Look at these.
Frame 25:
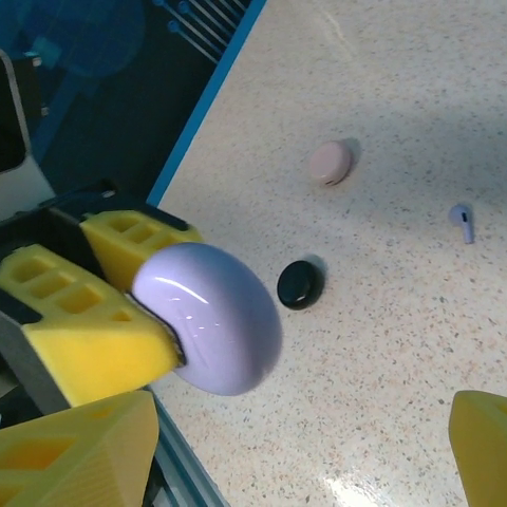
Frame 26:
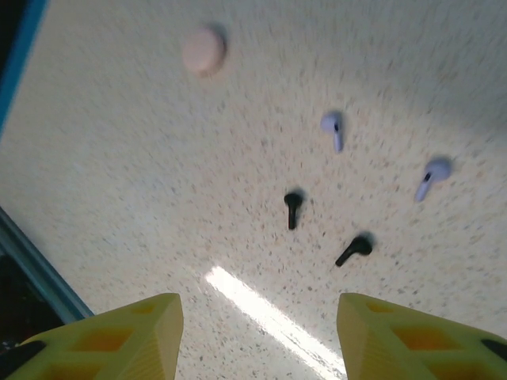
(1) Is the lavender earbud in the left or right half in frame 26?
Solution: right
